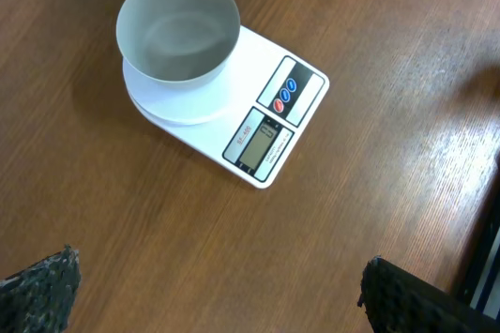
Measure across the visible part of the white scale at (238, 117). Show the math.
Physical size ≈ 15.4 cm
Edge pixels: (184, 143), (253, 32)
Size in the image = √((253 - 184)² + (143 - 32)²) = 131 px
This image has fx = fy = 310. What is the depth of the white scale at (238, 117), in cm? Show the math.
Distance from the camera = focal length × physical size / size in the image = 310 × 15.4 / 131 = 36.4 cm
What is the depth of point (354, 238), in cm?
33.2
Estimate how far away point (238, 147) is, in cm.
33.3
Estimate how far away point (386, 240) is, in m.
0.33
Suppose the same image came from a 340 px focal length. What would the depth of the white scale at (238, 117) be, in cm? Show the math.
Distance from the camera = focal length × physical size / size in the image = 340 × 15.4 / 131 = 40.0 cm
